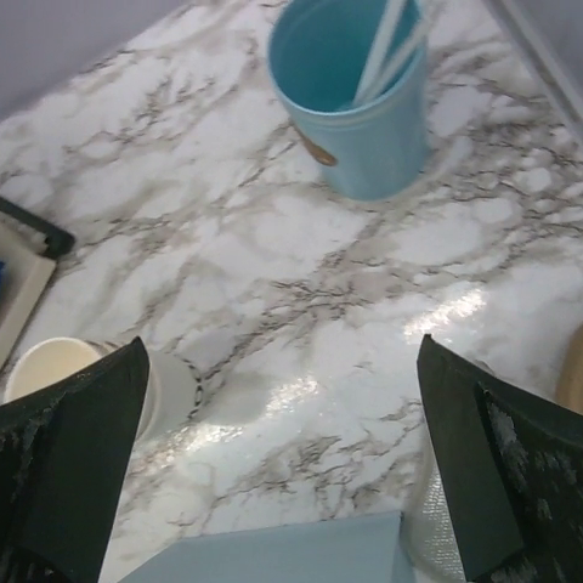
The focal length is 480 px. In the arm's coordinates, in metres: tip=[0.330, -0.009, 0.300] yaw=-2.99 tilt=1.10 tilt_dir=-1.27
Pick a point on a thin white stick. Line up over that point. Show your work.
Thin white stick: at (377, 55)
Where the gripper would land: (384, 382)
Offset right in the picture: about 0.020 m
Offset up in the picture: about 0.225 m
Picture right, in the arm's axes = (cos(yaw), sin(yaw)) = (cos(-2.99), sin(-2.99)) = (-0.989, -0.151)
Picture up, in the arm's axes = (-sin(yaw), cos(yaw)) = (0.151, -0.989)
Move = offset right * picture right + offset up * picture up = 0.020 * (-0.989, -0.151) + 0.225 * (0.151, -0.989) = (0.014, -0.226) m
Target = tip + move = (0.330, -0.009) + (0.014, -0.226) = (0.344, -0.235) m
Distance to move = sqrt(0.014^2 + (-0.226)^2) = 0.226 m
Lined up already (within 0.02 m)? 0.226 >= 0.02, so no
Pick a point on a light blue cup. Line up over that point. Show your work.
Light blue cup: at (368, 148)
Where the gripper would land: (384, 382)
Offset right in the picture: about 0.009 m (measured parallel to the ground, though from here the point appears left of the landing spot)
Offset up in the picture: about 0.164 m
Picture right, in the arm's axes = (cos(yaw), sin(yaw)) = (cos(-2.99), sin(-2.99)) = (-0.989, -0.151)
Picture up, in the arm's axes = (-sin(yaw), cos(yaw)) = (0.151, -0.989)
Move = offset right * picture right + offset up * picture up = 0.009 * (-0.989, -0.151) + 0.164 * (0.151, -0.989) = (0.016, -0.164) m
Target = tip + move = (0.330, -0.009) + (0.016, -0.164) = (0.346, -0.173) m
Distance to move = sqrt(0.016^2 + (-0.164)^2) = 0.165 m
Lined up already (within 0.02 m)? 0.165 >= 0.02, so no
